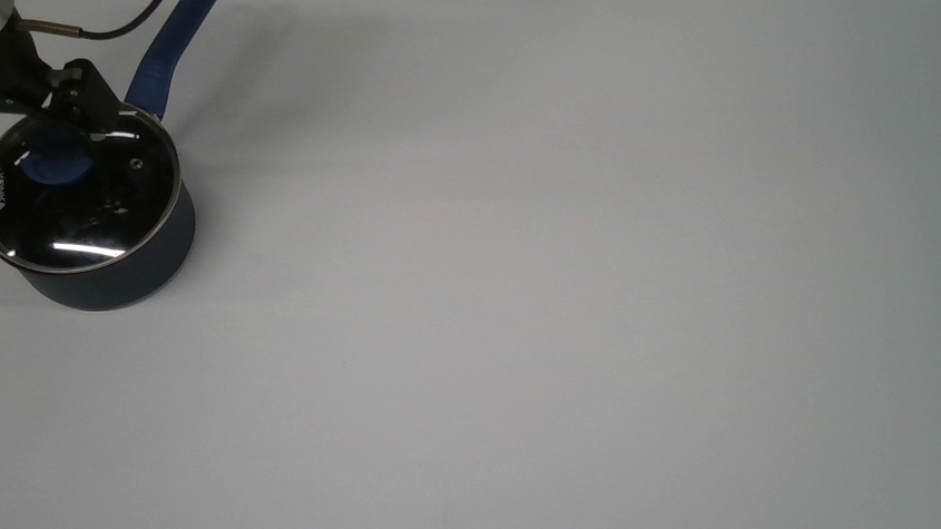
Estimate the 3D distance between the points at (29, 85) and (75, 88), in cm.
3.3
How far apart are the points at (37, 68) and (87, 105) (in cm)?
4.1
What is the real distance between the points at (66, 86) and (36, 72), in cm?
2.2
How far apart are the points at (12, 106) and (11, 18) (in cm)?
7.6
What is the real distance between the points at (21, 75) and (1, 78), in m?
0.02
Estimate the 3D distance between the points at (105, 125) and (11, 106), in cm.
6.5
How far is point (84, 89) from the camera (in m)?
0.71
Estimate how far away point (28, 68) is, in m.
0.70
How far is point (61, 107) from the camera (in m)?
0.75
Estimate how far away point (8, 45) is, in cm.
66.7
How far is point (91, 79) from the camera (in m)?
0.73
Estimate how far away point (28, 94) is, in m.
0.72
